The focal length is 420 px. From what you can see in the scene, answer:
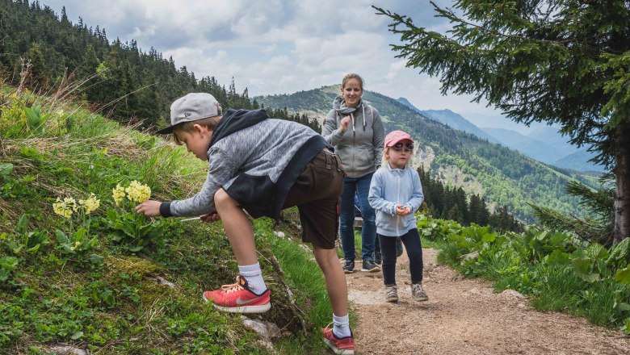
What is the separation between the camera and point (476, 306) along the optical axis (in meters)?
4.79

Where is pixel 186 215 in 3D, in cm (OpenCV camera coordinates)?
(-85, 25, 281)

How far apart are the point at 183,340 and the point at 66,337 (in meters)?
0.59

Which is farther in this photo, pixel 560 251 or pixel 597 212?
pixel 597 212

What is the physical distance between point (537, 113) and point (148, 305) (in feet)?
26.6

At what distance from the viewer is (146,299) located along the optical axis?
8.59 feet

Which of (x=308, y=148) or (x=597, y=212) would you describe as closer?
(x=308, y=148)

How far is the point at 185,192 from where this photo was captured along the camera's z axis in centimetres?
477

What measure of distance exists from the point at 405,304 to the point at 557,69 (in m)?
4.58

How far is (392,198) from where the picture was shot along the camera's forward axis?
4.94 metres

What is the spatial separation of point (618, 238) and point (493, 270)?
9.82 ft

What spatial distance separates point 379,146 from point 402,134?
1100mm

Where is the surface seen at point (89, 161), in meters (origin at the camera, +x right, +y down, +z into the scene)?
(-2.15, -0.15, 4.02)

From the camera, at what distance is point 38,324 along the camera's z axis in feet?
6.88

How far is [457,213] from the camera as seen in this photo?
78562 mm

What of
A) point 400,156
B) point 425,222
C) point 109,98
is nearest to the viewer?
point 400,156

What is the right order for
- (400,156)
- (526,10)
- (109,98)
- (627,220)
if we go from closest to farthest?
(400,156), (627,220), (526,10), (109,98)

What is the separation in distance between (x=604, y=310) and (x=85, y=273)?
15.4ft

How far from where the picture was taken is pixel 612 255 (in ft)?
15.8

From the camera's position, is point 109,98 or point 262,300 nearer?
point 262,300

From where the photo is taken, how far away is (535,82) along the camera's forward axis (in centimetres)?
773

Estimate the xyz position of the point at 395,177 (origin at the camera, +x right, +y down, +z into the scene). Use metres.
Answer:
(0.94, 0.00, 4.95)

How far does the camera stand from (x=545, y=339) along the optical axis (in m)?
3.79
